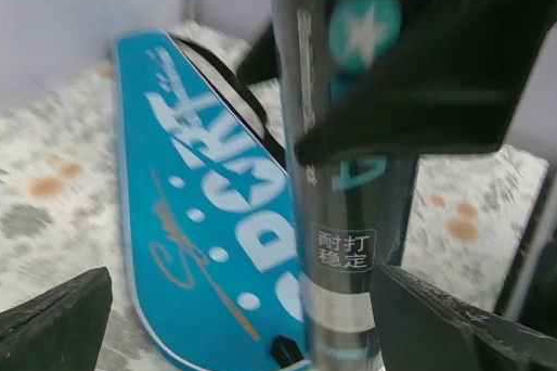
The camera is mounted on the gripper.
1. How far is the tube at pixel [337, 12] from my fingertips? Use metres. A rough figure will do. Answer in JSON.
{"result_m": 0.09}
